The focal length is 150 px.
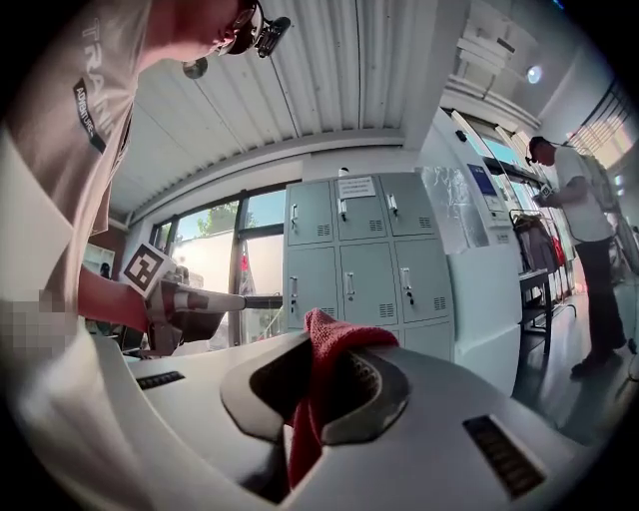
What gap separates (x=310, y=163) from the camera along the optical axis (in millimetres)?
1566

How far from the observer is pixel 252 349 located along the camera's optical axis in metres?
0.072

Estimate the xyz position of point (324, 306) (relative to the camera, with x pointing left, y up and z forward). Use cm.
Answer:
(-2.2, -25.0, 73.3)

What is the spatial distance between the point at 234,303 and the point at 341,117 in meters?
2.006

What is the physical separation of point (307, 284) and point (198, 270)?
1.993m

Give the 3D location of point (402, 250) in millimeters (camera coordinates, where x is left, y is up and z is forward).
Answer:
(-434, 37, 739)

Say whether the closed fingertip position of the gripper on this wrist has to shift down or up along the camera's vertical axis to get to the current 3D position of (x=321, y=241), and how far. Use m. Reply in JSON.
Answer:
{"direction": "up", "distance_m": 0.140}

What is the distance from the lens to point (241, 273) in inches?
67.20

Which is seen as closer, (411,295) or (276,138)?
(411,295)

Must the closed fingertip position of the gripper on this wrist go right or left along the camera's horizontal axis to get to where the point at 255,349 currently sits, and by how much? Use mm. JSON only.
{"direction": "left", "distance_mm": 30}

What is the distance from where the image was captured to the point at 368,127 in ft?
4.702

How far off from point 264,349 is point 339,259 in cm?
71.8

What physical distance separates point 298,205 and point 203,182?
6.365 ft

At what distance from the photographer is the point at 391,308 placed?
0.679 m

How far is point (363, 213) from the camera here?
0.823 m

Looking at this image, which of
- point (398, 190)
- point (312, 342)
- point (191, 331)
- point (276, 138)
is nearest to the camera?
point (312, 342)

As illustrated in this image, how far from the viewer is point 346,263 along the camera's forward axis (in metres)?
0.768

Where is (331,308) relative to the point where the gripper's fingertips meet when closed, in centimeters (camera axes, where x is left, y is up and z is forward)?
(-6.3, -20.6, 61.9)

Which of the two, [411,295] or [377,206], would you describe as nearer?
[411,295]

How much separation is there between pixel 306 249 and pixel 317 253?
6.6cm

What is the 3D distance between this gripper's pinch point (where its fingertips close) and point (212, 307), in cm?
16.9

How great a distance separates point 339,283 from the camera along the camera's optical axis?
0.750 m

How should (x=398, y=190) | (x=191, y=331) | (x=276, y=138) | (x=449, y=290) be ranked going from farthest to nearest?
(x=276, y=138)
(x=398, y=190)
(x=449, y=290)
(x=191, y=331)

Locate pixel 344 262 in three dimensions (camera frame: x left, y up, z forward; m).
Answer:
(-0.126, -0.031, 0.771)

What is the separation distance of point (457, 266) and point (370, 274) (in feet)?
1.581

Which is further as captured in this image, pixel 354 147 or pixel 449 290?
pixel 354 147

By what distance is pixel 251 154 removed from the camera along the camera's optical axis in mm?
1600
